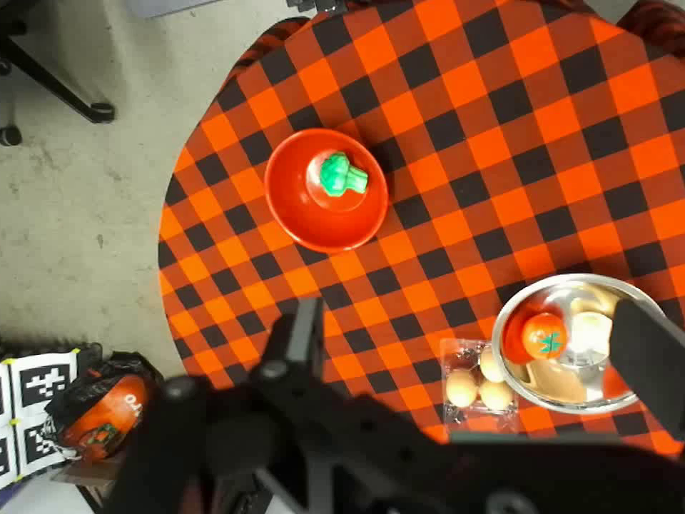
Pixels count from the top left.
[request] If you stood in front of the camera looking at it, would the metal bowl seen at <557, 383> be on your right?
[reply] No
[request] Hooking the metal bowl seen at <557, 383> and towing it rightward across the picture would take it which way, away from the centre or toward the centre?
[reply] Away from the centre
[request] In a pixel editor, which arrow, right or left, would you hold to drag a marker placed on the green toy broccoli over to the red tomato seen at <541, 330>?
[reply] Right
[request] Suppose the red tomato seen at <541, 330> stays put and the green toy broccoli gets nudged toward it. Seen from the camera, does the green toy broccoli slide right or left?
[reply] Right
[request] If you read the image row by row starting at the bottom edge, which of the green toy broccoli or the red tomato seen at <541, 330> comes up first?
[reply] The red tomato
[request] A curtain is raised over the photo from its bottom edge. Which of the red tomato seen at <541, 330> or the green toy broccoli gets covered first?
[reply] The red tomato
